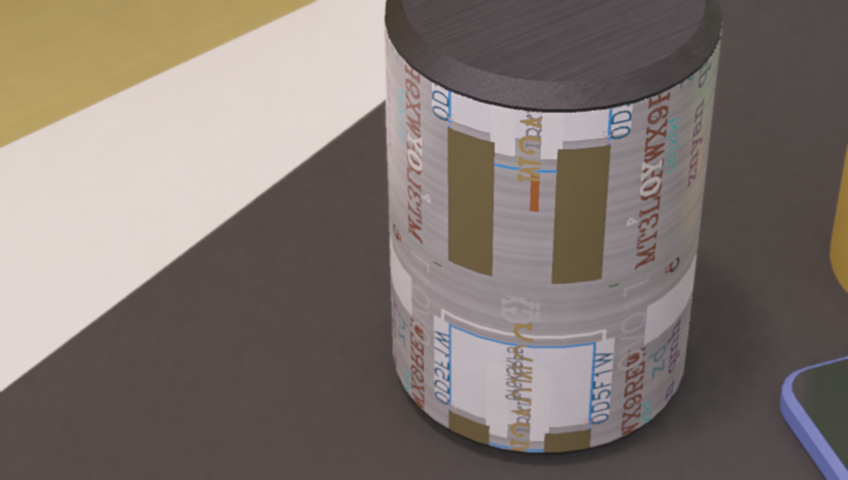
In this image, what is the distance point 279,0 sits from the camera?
23.24 inches

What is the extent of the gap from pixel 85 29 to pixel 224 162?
5.8 centimetres

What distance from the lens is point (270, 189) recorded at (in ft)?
1.729

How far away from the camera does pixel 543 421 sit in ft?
1.422

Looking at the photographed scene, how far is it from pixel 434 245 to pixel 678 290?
60 mm

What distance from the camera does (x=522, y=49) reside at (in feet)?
1.263

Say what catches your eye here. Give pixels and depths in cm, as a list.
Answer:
- can (545, 210): 39.2 cm

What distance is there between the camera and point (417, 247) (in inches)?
16.51

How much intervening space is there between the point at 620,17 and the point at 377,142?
161mm

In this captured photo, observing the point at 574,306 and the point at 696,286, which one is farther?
the point at 696,286

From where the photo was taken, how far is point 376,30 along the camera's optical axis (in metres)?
0.589

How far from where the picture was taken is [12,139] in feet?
1.785

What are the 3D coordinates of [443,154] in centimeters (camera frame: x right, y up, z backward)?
(0.4, 1.8, -39.4)

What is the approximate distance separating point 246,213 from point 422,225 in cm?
11.7

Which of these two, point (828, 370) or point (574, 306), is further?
point (828, 370)

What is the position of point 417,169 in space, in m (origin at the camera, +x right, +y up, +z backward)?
(-0.001, 0.015, -0.404)

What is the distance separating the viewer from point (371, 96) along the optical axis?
0.561m

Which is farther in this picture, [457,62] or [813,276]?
[813,276]
